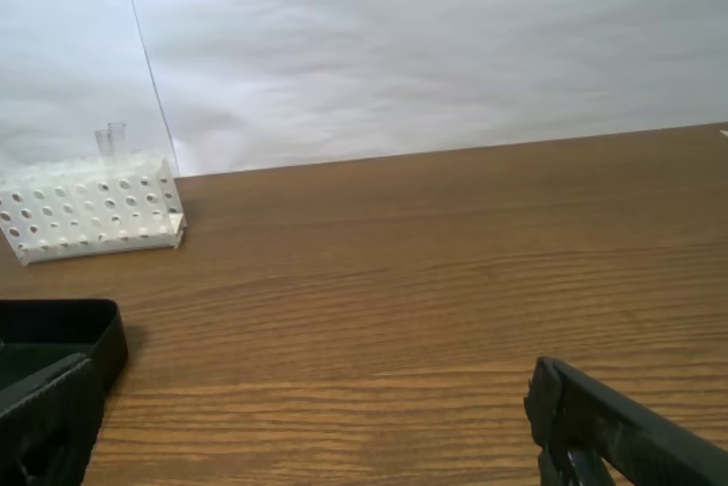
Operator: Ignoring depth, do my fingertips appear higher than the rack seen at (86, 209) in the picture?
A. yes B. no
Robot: B
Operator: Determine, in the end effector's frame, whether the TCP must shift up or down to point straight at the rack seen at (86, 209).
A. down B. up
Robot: A
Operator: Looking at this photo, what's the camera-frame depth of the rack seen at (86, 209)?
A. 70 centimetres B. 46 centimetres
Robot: B
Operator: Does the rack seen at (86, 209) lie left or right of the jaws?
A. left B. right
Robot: A
